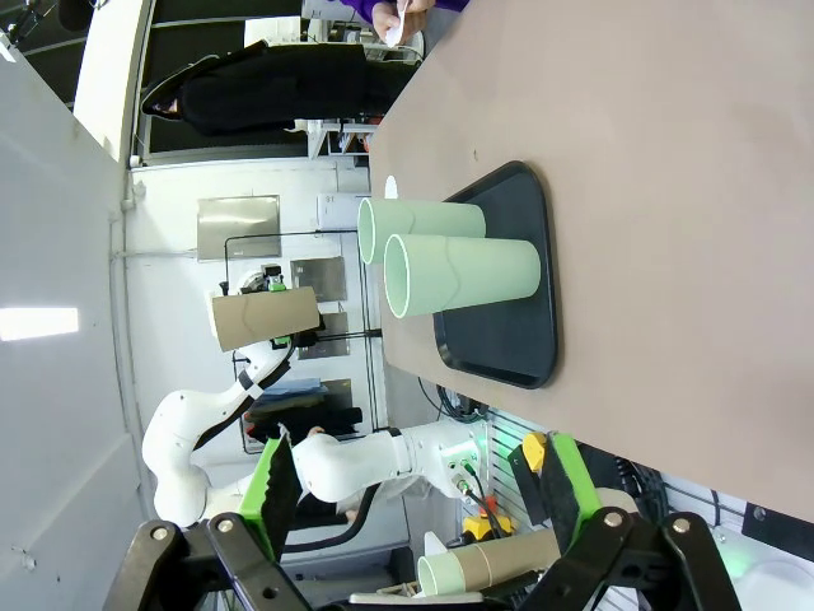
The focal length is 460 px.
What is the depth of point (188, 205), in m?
3.903
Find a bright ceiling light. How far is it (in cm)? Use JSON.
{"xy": [20, 323], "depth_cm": 195.0}
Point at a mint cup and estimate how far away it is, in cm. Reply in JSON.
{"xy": [383, 217], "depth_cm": 54.8}
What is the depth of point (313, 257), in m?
4.225
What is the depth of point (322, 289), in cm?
424.4
